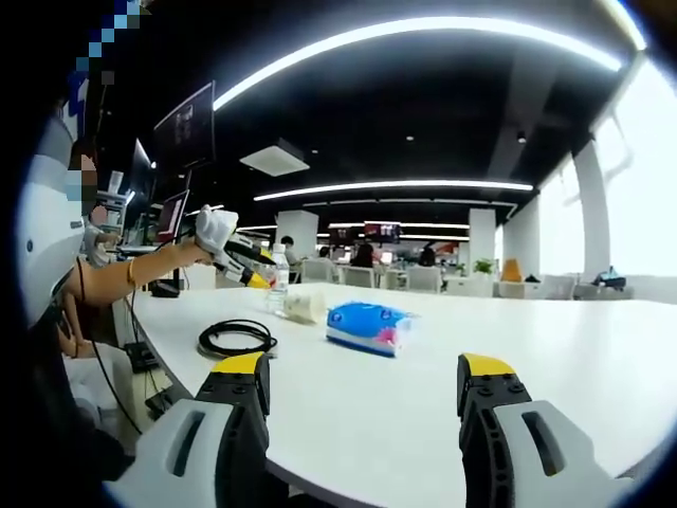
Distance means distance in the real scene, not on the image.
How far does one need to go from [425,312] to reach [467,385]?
0.644 m

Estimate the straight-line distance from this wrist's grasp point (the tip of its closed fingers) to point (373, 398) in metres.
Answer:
0.131

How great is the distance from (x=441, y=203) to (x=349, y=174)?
2.509 meters

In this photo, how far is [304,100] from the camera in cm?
248.1

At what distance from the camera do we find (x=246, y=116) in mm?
2703

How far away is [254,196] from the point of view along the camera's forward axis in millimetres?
5447

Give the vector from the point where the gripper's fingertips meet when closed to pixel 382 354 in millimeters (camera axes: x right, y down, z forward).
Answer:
(28, 104, 217)

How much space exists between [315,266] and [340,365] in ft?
12.634

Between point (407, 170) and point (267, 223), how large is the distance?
149.85 inches

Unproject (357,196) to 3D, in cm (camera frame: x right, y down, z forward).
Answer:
(-4.4, -154.1, 552.8)

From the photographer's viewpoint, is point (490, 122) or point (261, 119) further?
point (261, 119)

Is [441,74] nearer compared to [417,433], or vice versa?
[417,433]

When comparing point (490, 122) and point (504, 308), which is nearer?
point (504, 308)

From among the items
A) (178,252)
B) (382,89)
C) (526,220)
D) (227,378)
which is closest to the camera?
(227,378)

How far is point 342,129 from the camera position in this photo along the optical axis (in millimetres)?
3215

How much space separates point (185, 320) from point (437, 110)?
3405 mm

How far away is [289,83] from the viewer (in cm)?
211.9

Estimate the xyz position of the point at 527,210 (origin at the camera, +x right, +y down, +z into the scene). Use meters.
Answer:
(4.123, -1.156, 4.267)

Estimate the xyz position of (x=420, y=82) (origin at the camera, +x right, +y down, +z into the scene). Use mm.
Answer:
(747, -2126, 2028)

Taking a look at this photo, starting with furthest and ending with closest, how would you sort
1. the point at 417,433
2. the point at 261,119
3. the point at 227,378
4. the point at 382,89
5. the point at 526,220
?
the point at 526,220, the point at 261,119, the point at 382,89, the point at 417,433, the point at 227,378

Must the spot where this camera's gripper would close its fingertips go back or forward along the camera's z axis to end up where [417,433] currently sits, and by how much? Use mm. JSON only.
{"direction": "forward", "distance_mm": 21}

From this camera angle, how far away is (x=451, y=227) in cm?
540.5

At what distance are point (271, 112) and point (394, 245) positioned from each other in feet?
12.802

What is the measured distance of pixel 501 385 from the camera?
66 mm

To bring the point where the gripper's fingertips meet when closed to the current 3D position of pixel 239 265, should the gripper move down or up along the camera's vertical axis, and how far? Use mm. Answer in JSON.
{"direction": "up", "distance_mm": 40}

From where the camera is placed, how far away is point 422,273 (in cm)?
343.6

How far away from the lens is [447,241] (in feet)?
17.651
